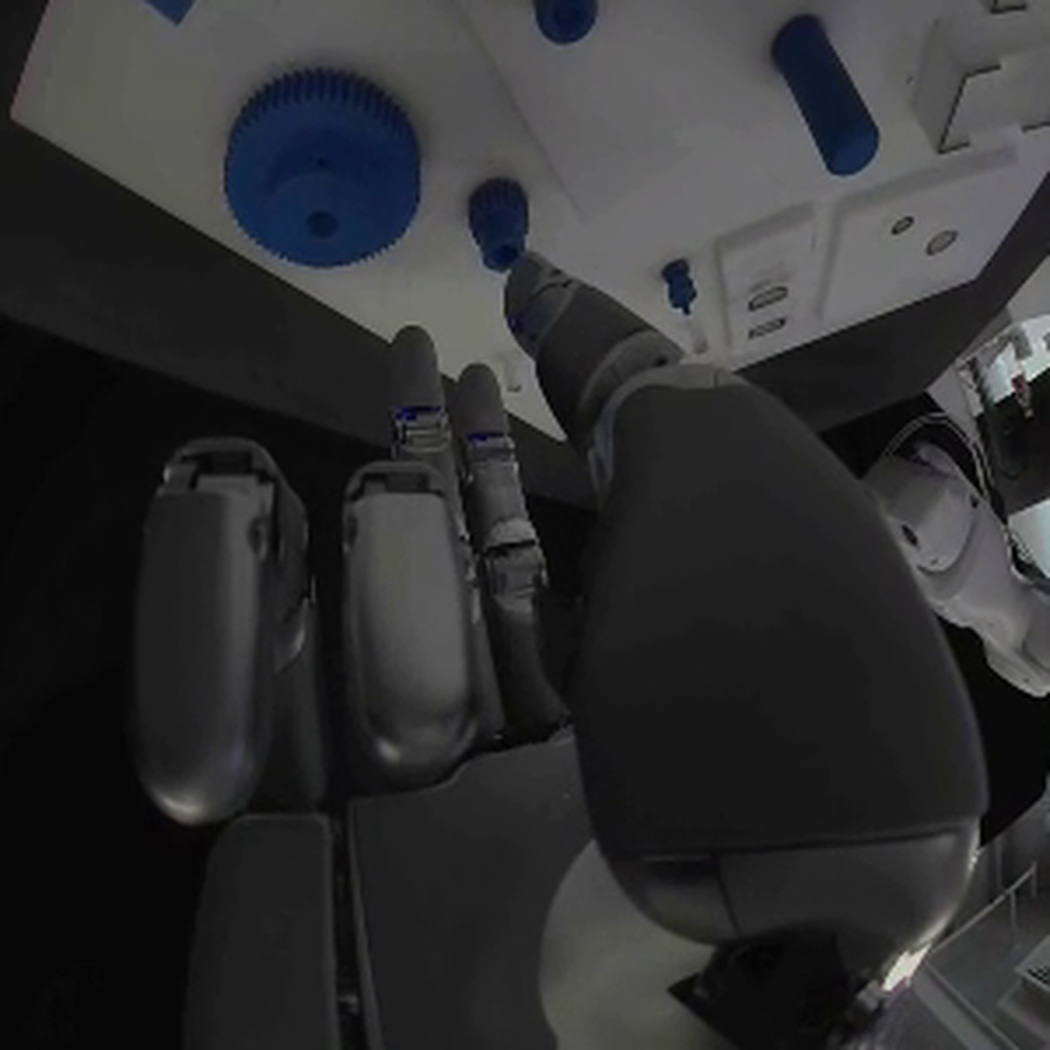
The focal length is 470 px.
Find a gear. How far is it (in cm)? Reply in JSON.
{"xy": [316, 159], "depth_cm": 10.8}
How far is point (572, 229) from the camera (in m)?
0.192
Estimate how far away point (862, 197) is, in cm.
19.8
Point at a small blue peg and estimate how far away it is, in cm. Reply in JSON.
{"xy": [498, 215], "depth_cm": 15.7}
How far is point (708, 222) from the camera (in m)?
0.206
